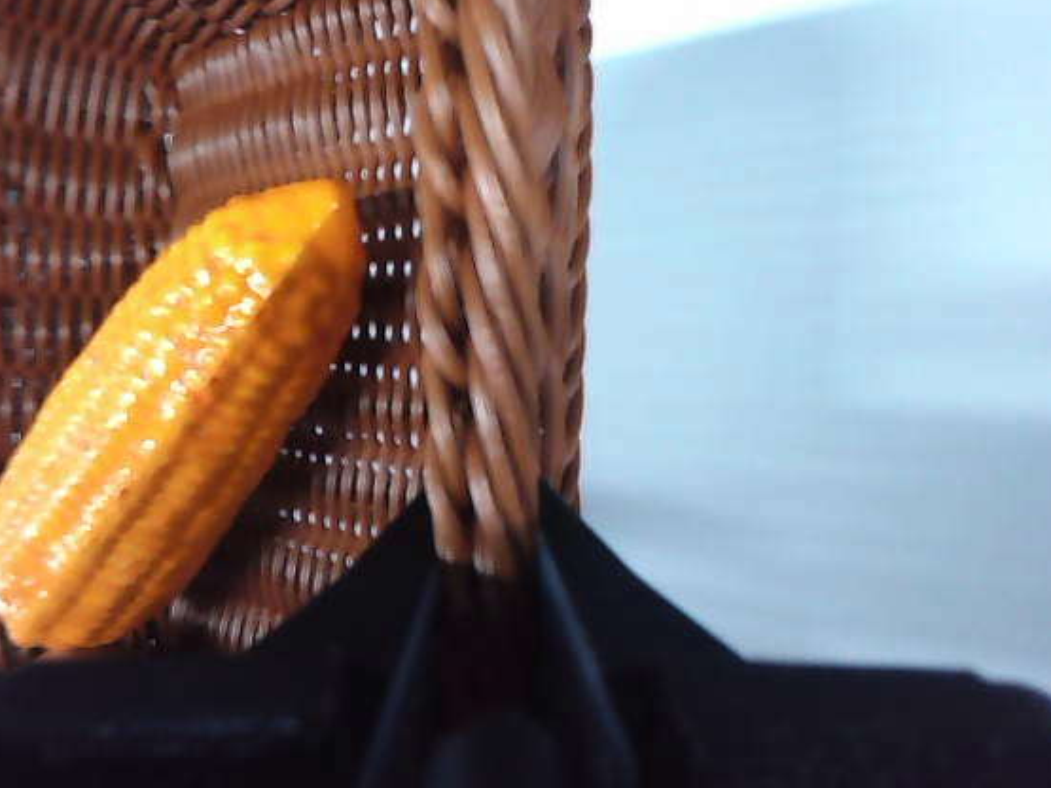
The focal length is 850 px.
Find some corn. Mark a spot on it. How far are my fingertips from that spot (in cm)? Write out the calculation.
Where the fingertips would meet: at (493, 535), depth: about 12.3 cm
Corn: at (137, 465), depth: about 17.3 cm
Forward = object depth - fingertip depth = 17.3 - 12.3 = 5.0 cm
Right of the fingertips: about -7.1 cm
Down from the fingertips: about -0.3 cm
Straight-line distance = sqrt(forward^2 + right^2 + down^2) = sqrt(5.0^2 + (-7.1)^2 + (-0.3)^2) = 8.7 cm
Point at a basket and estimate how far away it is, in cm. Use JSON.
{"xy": [127, 53], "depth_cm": 23.9}
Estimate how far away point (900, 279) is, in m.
0.280
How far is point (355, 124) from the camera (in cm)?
20.5
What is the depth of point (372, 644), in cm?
8.1
